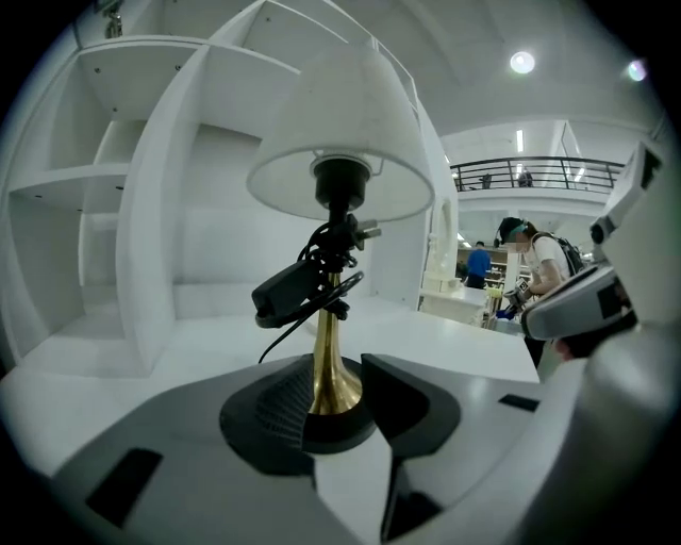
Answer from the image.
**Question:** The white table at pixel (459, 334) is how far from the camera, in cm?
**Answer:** 36.1

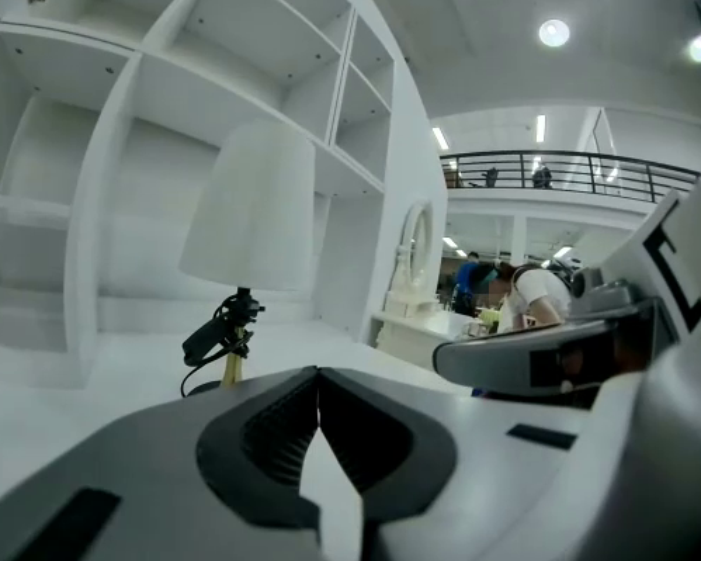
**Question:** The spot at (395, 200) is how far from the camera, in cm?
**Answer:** 121.1

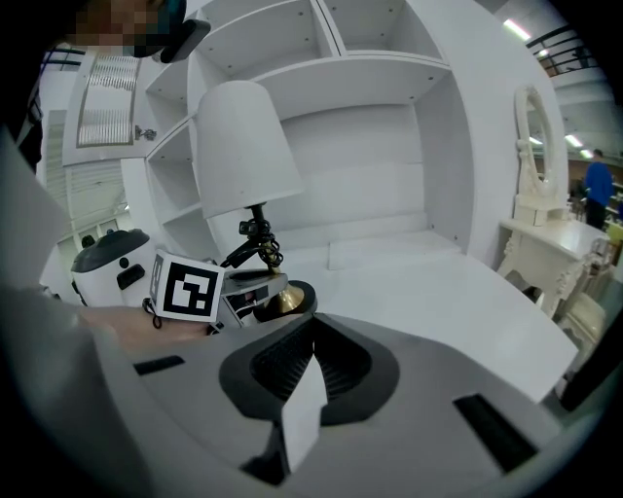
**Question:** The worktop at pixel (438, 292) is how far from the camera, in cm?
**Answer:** 23.6

